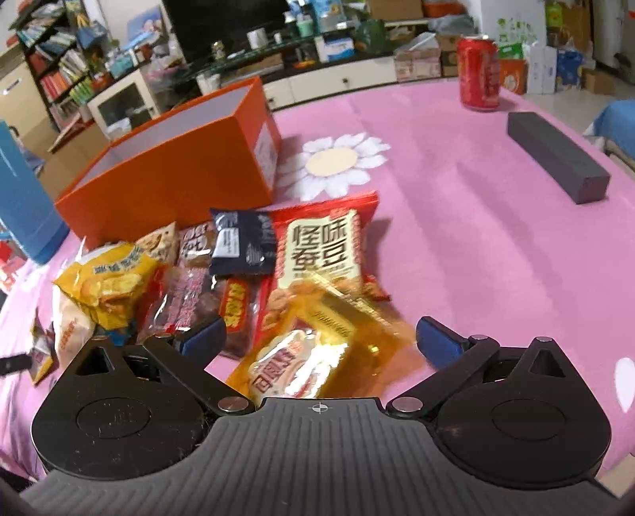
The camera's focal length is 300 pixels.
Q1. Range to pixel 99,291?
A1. about 17.0 cm

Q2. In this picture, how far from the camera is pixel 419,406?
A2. about 5.7 cm

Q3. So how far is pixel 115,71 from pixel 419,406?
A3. about 208.8 cm

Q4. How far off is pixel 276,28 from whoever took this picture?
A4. about 134.5 cm

